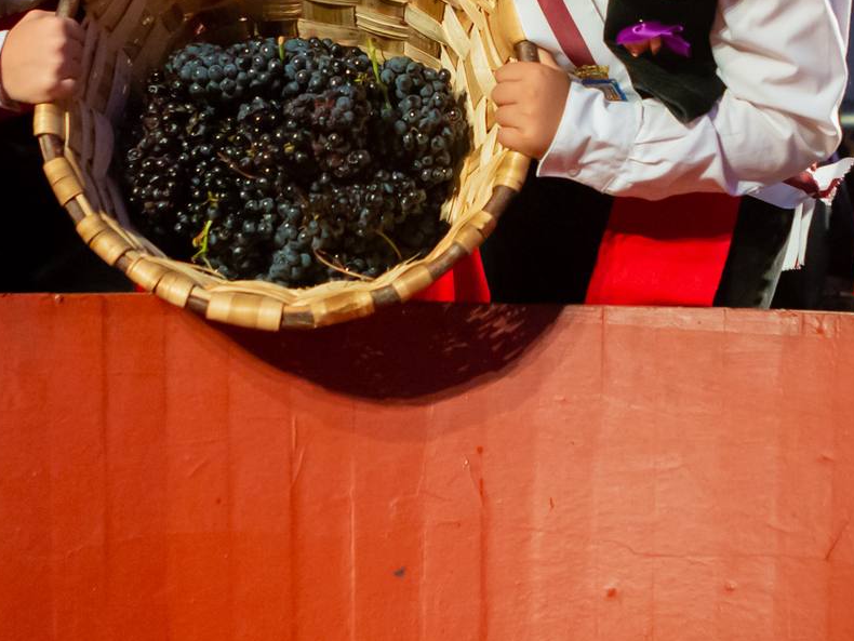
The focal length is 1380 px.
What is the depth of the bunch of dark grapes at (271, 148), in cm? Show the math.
Opposite edges: (114, 152), (467, 152)
Real size ≈ 23.8 cm
Size in pixels = 467 - 114 = 353 px
Depth = focal length * real size / size in pixels = 1380 * 23.8 / 353 = 93.0 cm
